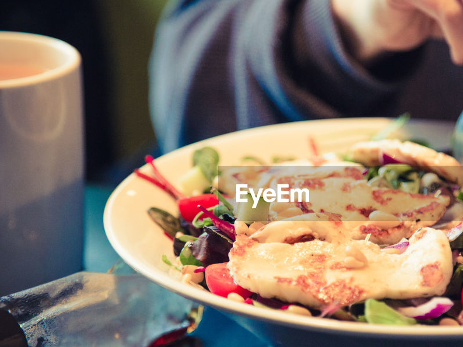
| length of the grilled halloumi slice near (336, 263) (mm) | 89 |
